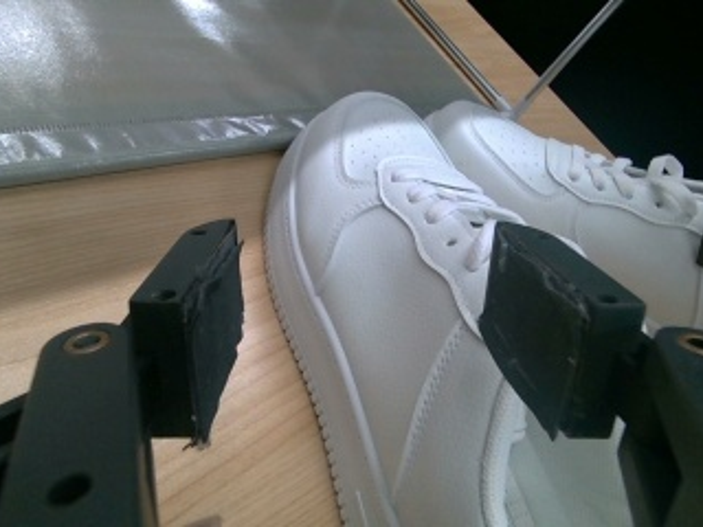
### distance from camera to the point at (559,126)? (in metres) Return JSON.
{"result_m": 0.532}

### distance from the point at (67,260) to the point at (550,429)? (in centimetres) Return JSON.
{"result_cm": 18.3}

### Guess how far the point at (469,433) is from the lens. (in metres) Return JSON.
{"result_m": 0.137}

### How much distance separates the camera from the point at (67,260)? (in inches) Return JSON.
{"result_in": 7.3}

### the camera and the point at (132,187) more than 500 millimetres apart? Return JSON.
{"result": false}

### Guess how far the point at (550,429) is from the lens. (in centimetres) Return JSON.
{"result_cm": 8.6}

